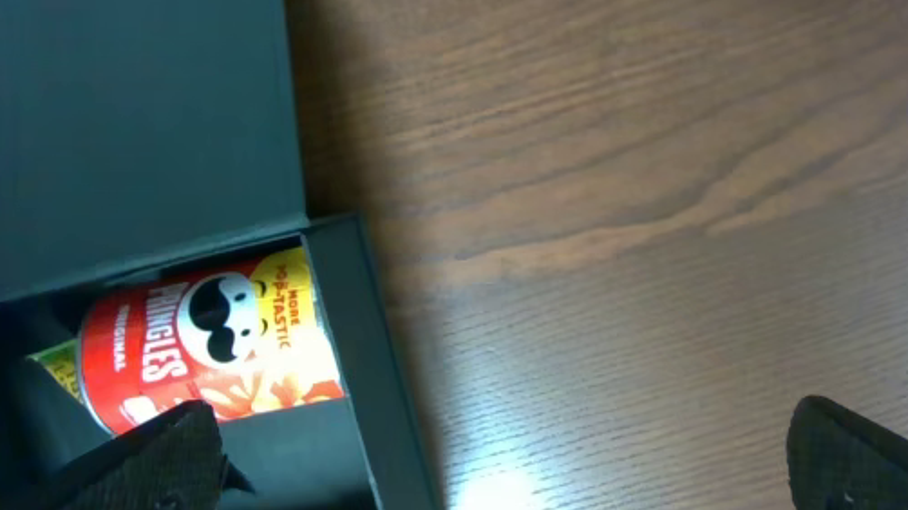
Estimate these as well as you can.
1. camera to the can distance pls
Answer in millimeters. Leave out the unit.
226
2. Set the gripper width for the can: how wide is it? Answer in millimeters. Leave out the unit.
60
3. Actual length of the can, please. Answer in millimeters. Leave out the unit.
98
